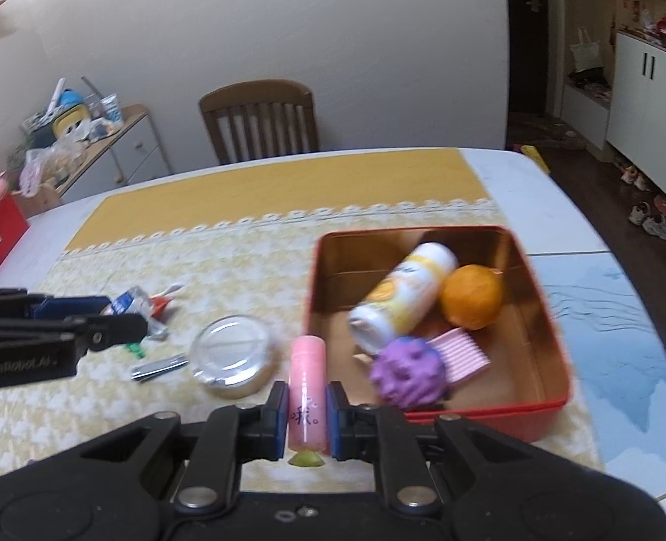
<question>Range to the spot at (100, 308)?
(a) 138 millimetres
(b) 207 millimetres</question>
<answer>(b) 207 millimetres</answer>
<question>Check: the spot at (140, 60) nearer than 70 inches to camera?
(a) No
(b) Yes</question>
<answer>(b) Yes</answer>
